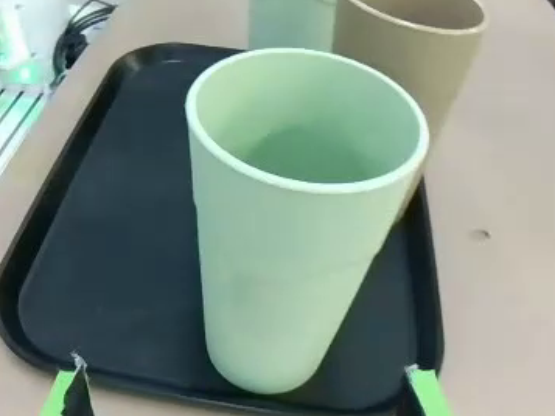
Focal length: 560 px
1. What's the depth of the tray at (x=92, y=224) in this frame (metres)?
0.35 m
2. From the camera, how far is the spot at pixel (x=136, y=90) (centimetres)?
46 cm
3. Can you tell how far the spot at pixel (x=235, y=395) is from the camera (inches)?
11 in
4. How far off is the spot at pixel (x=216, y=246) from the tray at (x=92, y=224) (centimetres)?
17 cm
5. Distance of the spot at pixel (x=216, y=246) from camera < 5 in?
no
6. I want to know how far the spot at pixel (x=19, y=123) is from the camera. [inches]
25 in
